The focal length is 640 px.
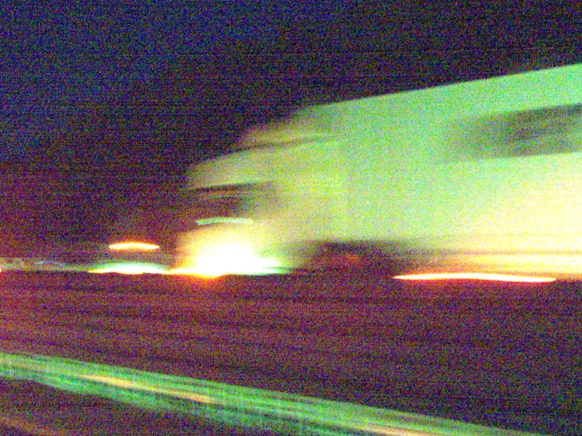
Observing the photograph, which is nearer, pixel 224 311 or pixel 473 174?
pixel 224 311

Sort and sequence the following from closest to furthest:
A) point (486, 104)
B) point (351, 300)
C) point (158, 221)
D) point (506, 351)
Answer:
point (506, 351)
point (351, 300)
point (486, 104)
point (158, 221)

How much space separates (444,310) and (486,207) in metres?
7.49

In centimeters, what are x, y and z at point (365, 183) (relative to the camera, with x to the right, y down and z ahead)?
(130, -60, 1199)

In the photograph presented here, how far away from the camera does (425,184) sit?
37.4 ft

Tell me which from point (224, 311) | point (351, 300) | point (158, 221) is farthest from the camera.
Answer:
point (158, 221)

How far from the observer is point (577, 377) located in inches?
134

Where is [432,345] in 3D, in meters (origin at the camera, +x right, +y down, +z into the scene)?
(0.78, 0.71, 3.78)

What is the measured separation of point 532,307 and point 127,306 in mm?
3044

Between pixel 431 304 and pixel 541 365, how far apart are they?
24.4 inches

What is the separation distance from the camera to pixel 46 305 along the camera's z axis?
5.65 metres

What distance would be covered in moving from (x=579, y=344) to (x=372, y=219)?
8.44 metres

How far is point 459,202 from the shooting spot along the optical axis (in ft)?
36.4

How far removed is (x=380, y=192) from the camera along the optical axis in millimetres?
11810

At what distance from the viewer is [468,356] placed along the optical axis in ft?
12.1

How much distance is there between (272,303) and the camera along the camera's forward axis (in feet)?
14.2

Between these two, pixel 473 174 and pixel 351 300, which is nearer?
pixel 351 300

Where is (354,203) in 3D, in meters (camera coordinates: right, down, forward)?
(1.11, -0.25, 12.07)

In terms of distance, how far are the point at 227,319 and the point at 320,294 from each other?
72 cm

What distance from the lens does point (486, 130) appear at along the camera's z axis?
35.8ft

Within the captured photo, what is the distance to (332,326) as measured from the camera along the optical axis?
4124 mm

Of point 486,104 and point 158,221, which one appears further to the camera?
point 158,221

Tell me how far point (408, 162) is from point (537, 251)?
8.18ft
